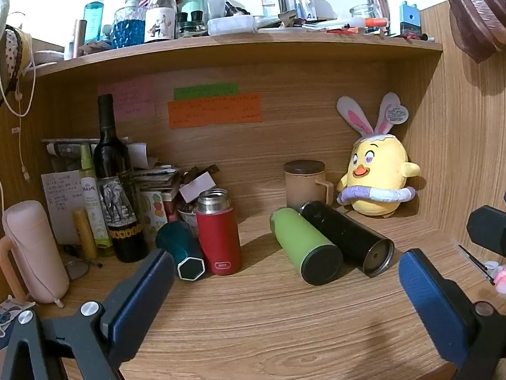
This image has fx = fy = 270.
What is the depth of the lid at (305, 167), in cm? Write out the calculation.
Physical size ≈ 8.8 cm
Edge pixels: (283, 167), (324, 167)
Size in the image = 324 − 283 = 41 px
Depth = focal length × physical size / size in the image = 270 × 8.8 / 41 = 58.0 cm
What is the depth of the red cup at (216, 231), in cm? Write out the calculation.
Physical size ≈ 6.2 cm
Edge pixels: (197, 235), (238, 228)
Size in the image = √((238 − 197)² + (235 − 228)²) = 42 px
Depth = focal length × physical size / size in the image = 270 × 6.2 / 42 = 39.9 cm
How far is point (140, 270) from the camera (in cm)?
8.6
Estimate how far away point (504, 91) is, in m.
0.29
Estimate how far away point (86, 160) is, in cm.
38.4
